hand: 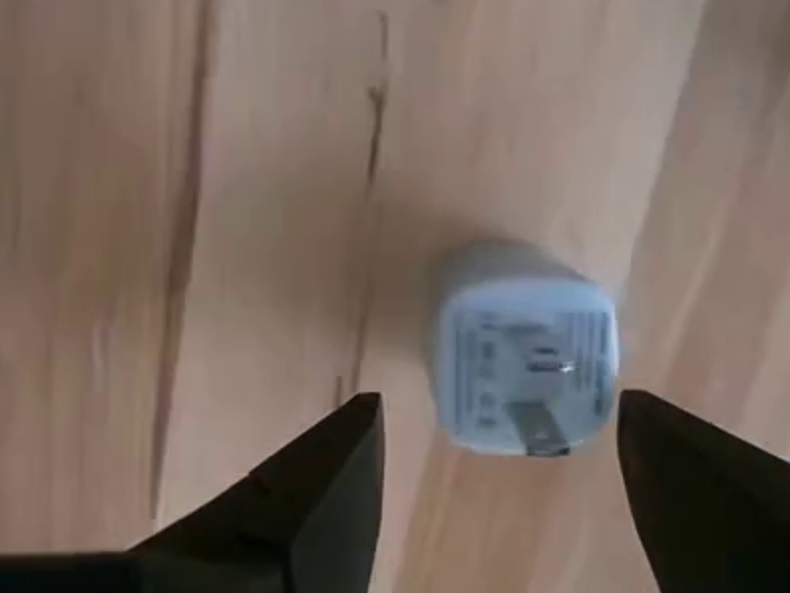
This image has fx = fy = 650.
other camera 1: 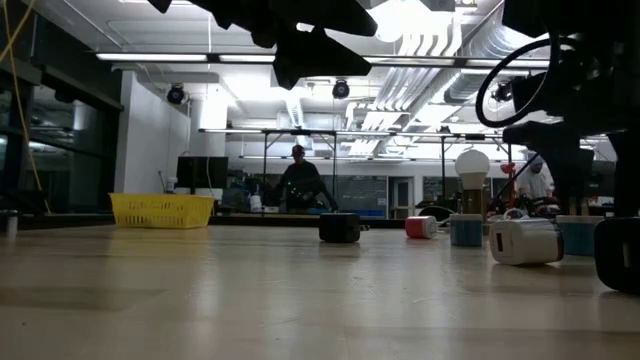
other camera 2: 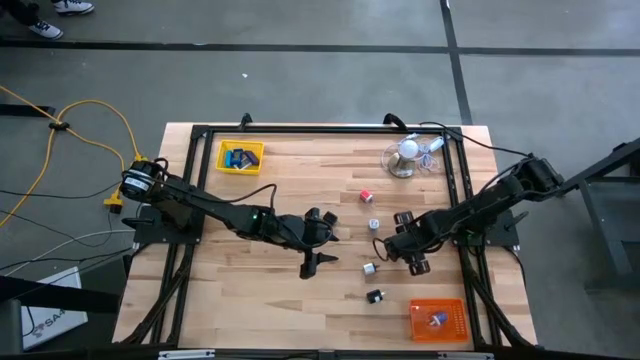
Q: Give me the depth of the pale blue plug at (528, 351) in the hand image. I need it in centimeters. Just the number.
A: 10.6
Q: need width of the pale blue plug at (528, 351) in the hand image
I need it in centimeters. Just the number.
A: 3.1
